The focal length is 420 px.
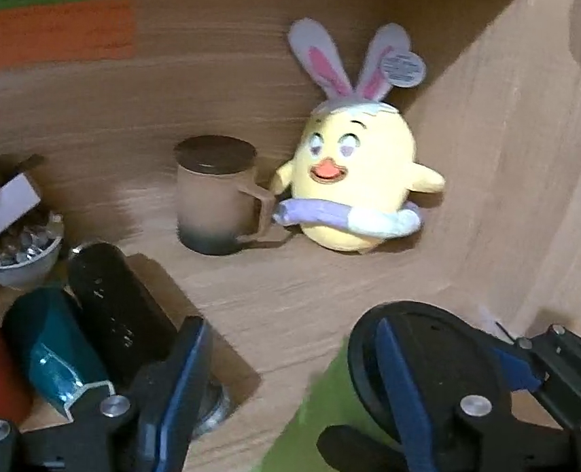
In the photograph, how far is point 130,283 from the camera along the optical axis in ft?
1.10

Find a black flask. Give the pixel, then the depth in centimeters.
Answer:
(126, 312), 30.2 centimeters

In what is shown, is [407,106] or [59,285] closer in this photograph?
[59,285]

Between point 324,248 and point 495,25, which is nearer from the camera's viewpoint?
point 495,25

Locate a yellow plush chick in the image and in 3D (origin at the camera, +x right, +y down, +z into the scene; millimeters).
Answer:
(357, 190), at (72, -49, 444)

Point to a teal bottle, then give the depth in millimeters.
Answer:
(58, 346), 257 millimeters

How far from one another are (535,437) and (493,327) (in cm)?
39.0

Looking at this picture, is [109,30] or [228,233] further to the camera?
[228,233]

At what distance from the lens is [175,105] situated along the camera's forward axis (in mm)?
446

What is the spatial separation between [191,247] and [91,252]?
13.9cm

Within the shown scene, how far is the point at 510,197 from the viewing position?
0.40 meters

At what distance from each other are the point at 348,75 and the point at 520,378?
47.7 centimetres

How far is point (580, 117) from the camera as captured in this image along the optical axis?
30.4cm

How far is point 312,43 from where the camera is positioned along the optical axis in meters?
0.46

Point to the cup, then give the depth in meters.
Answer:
(306, 468), 0.149 meters

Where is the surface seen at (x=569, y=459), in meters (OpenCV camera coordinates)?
(0.058, 0.047, 0.063)

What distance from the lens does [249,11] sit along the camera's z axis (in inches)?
16.70

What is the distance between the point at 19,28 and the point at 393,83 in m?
0.42

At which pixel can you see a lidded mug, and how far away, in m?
[218,207], 0.438 m

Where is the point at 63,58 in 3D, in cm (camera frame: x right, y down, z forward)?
(-23.3, -18.0, 35.3)

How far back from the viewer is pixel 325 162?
460 millimetres

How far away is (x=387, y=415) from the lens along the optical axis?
0.347 feet
